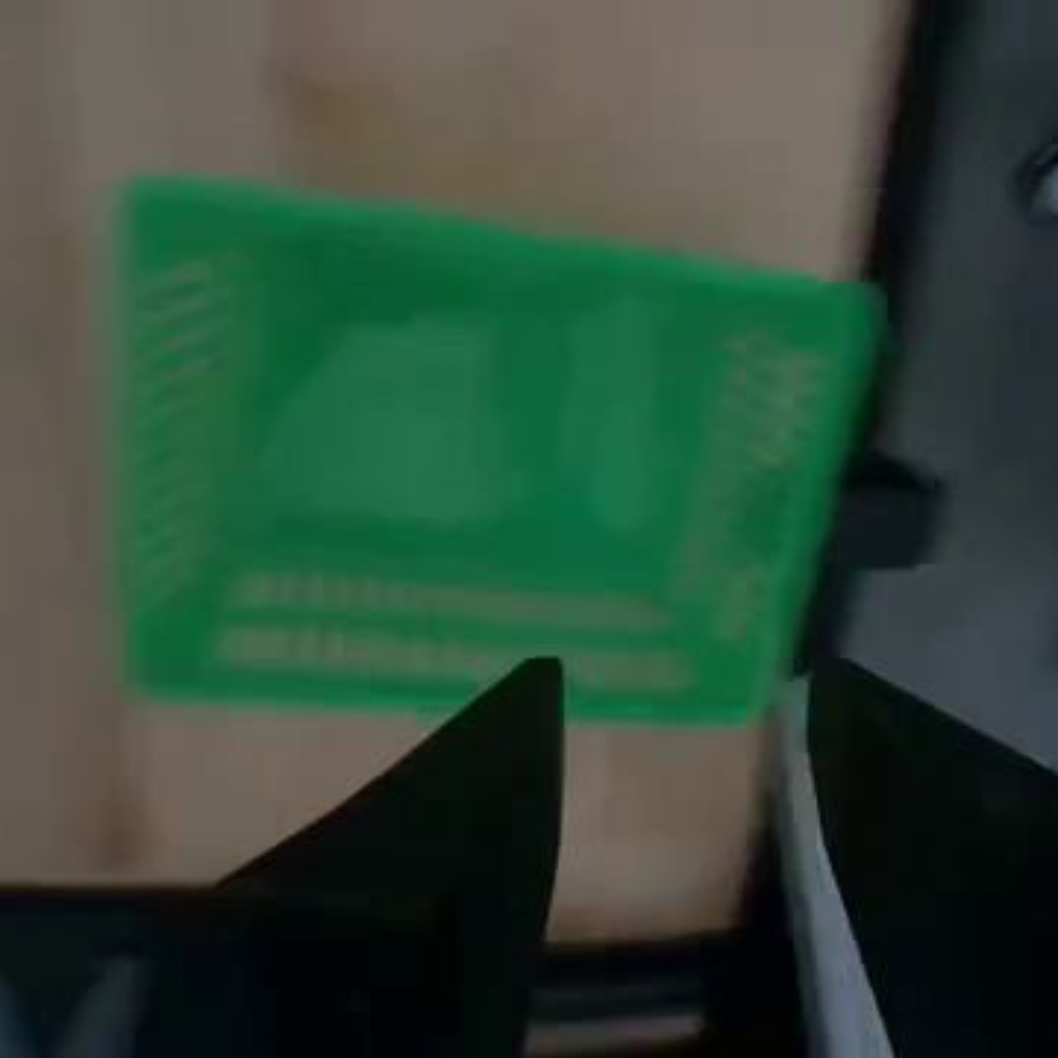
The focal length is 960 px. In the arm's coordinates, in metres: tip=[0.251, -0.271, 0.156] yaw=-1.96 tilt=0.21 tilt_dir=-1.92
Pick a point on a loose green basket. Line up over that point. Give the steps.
Loose green basket: pixel (489, 442)
Spot straight below the gripper: (526, 413)
Offset right in the picture ≈ -0.011 m
Offset up in the picture ≈ -0.008 m
Picture right, in the arm's axes = (cos(yaw), sin(yaw)) = (cos(-1.96), sin(-1.96)) = (-0.379, -0.925)
Picture up, in the arm's axes = (-sin(yaw), cos(yaw)) = (0.925, -0.379)
Move = offset right * picture right + offset up * picture up = -0.011 * (-0.379, -0.925) + (-0.008) * (0.925, -0.379) = (-0.003, 0.013) m
New position = tip + move = (0.251, -0.271) + (-0.003, 0.013) = (0.248, -0.258) m
Length of the move = sqrt((-0.003)^2 + 0.013^2) = 0.013 m
Lined up already (within 0.02 m)? 0.013 < 0.02, so yes
